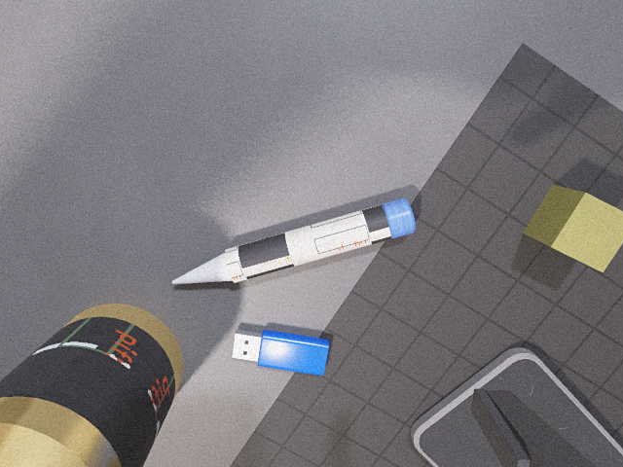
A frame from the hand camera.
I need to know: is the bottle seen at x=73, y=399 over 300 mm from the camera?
no
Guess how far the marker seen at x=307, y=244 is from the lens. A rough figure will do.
185 mm
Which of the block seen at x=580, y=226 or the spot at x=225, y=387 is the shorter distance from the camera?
the block seen at x=580, y=226
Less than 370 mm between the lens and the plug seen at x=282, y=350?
yes
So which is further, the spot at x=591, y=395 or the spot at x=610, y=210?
the spot at x=591, y=395
